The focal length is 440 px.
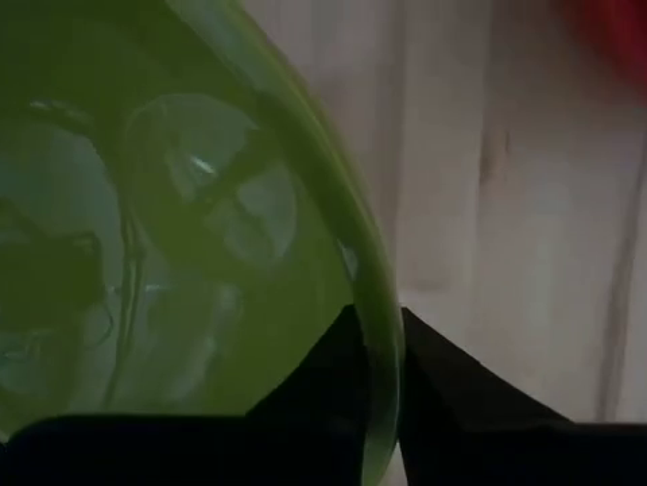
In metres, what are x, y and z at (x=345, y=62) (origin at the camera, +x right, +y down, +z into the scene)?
(0.011, -0.092, 0.223)

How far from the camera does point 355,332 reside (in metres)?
0.087

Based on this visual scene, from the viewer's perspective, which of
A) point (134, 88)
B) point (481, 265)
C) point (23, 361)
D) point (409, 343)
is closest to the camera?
point (409, 343)

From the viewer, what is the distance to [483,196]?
0.782ft

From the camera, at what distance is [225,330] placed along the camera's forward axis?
0.492 ft

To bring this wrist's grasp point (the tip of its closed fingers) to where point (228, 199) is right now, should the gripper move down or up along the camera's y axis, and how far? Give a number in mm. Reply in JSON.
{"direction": "up", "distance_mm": 33}

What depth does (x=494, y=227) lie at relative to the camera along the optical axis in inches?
9.54

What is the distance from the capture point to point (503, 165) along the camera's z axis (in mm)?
234

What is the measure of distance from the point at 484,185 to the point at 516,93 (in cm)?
5.0

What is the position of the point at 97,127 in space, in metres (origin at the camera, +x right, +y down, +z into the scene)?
(-0.071, -0.036, 0.139)

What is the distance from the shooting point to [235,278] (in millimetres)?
147

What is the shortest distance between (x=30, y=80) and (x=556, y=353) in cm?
28.8

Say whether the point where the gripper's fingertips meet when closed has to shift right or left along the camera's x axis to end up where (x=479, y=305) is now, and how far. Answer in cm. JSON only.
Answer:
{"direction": "right", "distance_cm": 7.8}

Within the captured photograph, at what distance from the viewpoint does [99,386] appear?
0.514ft

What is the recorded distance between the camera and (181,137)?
13.8cm

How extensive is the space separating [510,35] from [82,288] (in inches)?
8.83

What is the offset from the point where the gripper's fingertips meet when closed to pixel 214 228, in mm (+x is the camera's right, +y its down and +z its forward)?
(-49, -24, 36)

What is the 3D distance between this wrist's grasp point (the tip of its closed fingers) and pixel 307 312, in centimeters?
3.6

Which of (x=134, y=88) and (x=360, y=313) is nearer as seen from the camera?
(x=360, y=313)

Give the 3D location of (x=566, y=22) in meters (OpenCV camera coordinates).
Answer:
(0.123, -0.111, 0.216)

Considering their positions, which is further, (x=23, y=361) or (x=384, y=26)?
(x=384, y=26)

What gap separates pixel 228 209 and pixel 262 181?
15 millimetres

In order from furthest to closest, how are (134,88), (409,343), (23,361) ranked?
(23,361)
(134,88)
(409,343)

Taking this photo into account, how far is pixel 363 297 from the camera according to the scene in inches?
3.65

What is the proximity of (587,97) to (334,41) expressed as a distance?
135mm

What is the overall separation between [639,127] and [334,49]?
6.57 inches

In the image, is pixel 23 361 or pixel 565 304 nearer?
pixel 23 361
